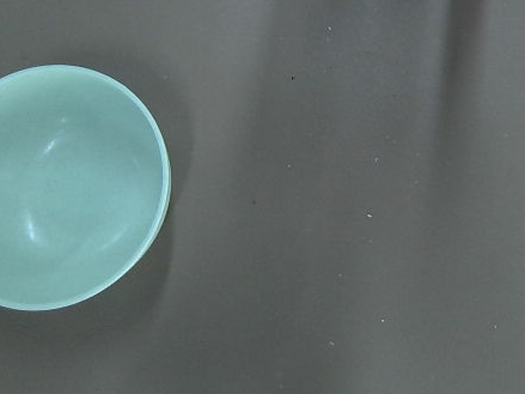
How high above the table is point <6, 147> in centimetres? It's 2.5 centimetres up.
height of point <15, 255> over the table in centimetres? Its height is 2.1 centimetres.
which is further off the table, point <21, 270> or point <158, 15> Point <21, 270> is higher.
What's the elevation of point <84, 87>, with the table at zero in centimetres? It's 4.5 centimetres up.
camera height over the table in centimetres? The camera is at 36.0 centimetres.
